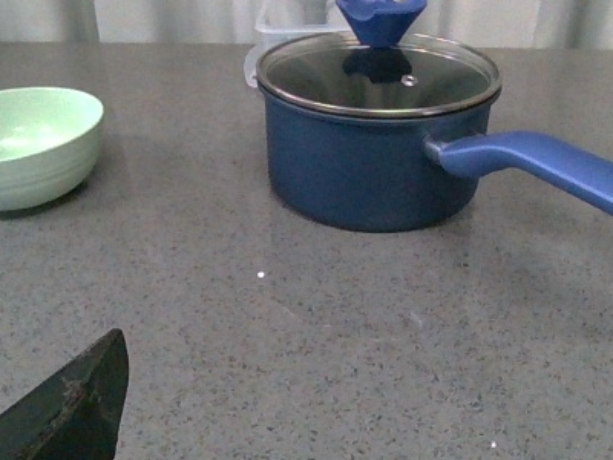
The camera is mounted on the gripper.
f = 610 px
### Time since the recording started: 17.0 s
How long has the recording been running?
The recording has been running for 17.0 seconds.

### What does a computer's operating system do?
It manages the computer's hardware and lets other programs run on it.

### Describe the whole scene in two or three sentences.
A blue pot with a glass lid and a long handle sits on a speckled grey-brown surface, with a pale green bowl off to the left. A clear plastic item is partly hidden behind the pot, and pale, vertically folded material fills the background. A dark, textured gripper finger shows at the lower left.

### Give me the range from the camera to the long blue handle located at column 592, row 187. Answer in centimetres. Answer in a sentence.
The long blue handle located at column 592, row 187 sits about 27.5 centimetres away.

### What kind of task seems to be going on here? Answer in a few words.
Possibly handling kitchenware on a countertop

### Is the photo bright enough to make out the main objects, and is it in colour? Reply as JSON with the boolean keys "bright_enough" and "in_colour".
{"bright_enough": true, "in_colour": true}

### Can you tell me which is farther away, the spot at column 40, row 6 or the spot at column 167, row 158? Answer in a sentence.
The spot at column 40, row 6 is more distant.

